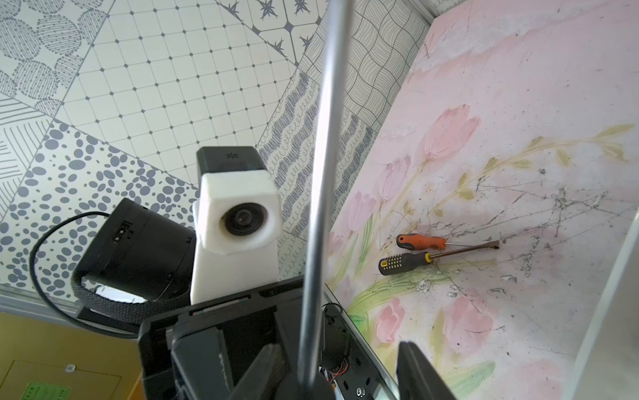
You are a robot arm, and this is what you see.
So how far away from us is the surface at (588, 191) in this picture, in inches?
Somewhere near 10.2 in.
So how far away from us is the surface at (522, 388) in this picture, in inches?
Somewhere near 9.4 in.
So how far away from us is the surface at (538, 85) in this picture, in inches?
Somewhere near 14.3 in.
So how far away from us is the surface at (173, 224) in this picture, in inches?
Somewhere near 8.3 in.
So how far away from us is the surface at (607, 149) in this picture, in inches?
Somewhere near 10.3 in.
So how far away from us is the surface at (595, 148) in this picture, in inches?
Somewhere near 10.6 in.
